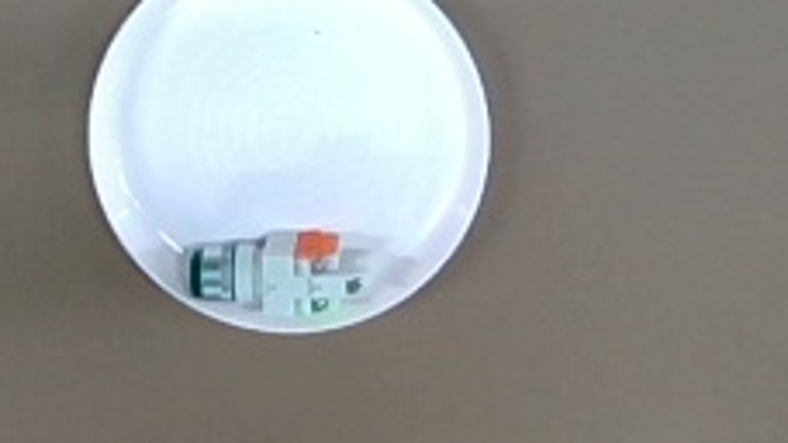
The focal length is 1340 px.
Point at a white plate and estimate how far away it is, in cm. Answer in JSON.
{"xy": [288, 88], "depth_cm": 62.0}
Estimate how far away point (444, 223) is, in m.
0.624
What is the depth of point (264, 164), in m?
0.626
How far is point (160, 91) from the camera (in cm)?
62.1
